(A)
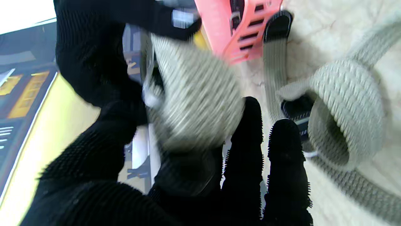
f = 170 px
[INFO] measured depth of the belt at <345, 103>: 11.2cm.
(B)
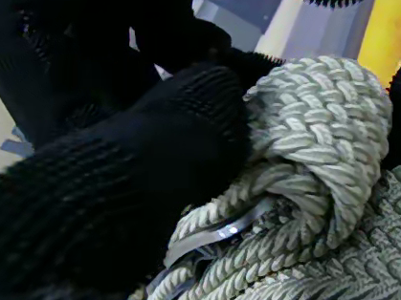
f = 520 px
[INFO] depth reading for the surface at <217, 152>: 9.0cm.
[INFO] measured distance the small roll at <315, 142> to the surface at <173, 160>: 3.0cm.
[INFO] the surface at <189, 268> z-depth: 12.0cm.
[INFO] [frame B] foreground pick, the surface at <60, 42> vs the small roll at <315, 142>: The small roll at <315, 142>.
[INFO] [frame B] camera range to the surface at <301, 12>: 61.4cm.
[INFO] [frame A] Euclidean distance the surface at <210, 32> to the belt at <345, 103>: 29.6cm.
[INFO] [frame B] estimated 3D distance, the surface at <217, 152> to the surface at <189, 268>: 3.9cm.
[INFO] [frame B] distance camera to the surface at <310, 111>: 10.1cm.
